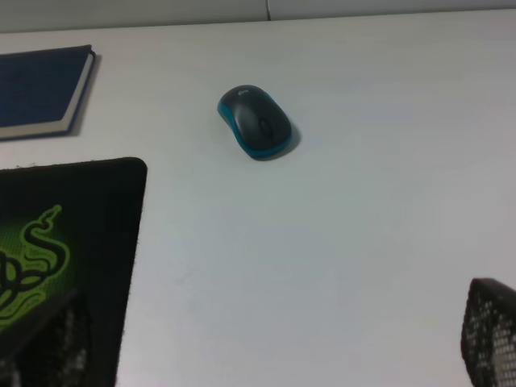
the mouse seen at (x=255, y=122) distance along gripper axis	38.3 cm
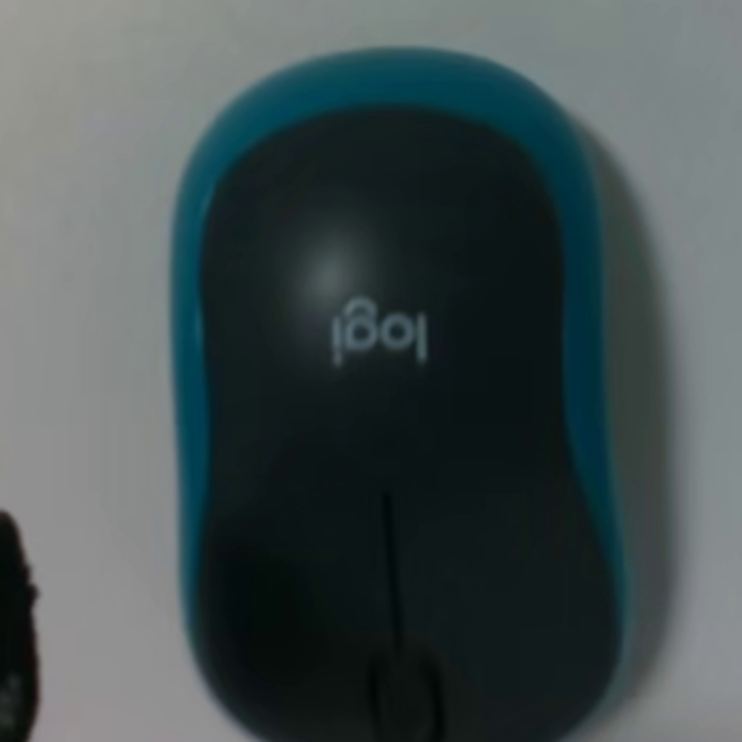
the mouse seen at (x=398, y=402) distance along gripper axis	2.5 cm
